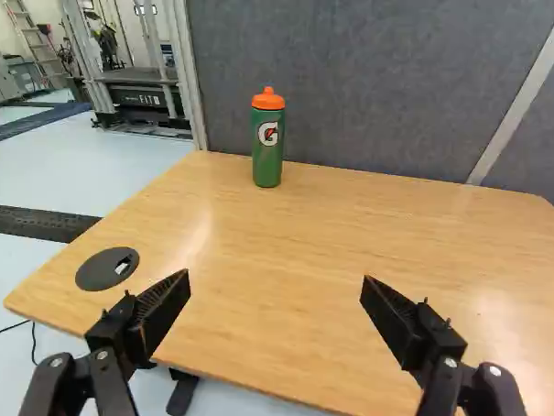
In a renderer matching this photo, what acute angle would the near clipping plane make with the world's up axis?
36°

